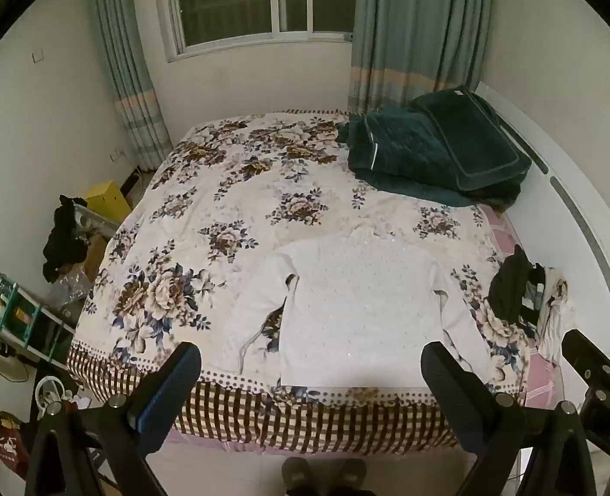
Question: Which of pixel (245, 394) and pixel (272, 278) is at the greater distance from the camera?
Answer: Of pixel (245, 394) and pixel (272, 278), the camera is farther from pixel (272, 278).

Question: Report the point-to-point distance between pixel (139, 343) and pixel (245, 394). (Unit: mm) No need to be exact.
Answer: Pixel (139, 343) and pixel (245, 394) sit about 276 mm from each other.

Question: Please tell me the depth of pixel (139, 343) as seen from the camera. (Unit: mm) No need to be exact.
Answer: Pixel (139, 343) has a depth from the camera of 482 mm.

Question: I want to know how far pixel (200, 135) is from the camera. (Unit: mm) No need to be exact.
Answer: From where the picture was taken, pixel (200, 135) is about 1064 mm away.

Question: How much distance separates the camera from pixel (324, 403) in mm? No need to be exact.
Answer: Measured from the camera, pixel (324, 403) is 414 mm away.

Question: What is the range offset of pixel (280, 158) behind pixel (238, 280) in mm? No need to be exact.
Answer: Pixel (280, 158) sits deeper in the scene than pixel (238, 280), by 302 mm.

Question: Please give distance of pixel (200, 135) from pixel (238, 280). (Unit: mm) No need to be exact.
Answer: Pixel (200, 135) and pixel (238, 280) are 825 mm apart.

